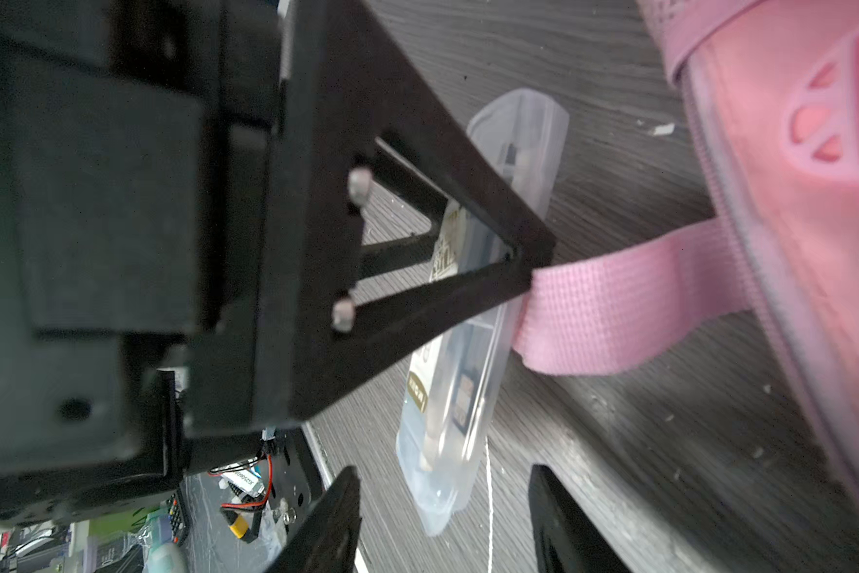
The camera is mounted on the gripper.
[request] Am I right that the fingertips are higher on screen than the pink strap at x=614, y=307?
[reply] no
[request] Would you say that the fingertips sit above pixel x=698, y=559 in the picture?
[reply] yes
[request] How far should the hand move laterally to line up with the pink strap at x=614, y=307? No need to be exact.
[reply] right 4cm
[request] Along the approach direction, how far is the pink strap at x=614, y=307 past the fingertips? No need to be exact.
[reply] 1cm
